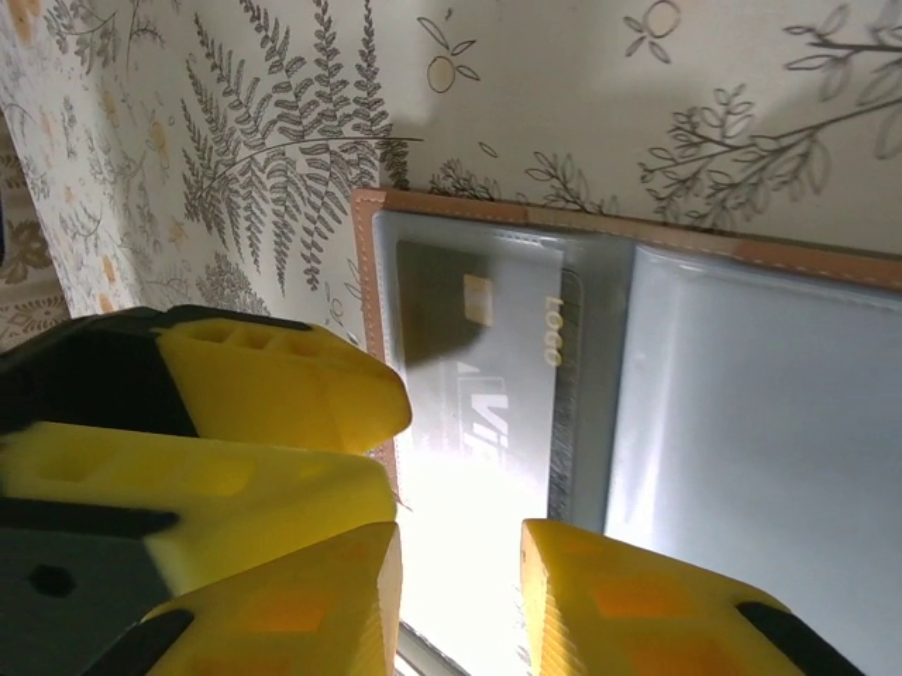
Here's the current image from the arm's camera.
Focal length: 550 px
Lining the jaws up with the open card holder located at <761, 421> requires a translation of 5.0 cm to the right and 2.0 cm up.
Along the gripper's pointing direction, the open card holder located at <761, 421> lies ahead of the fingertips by 0.7 cm.
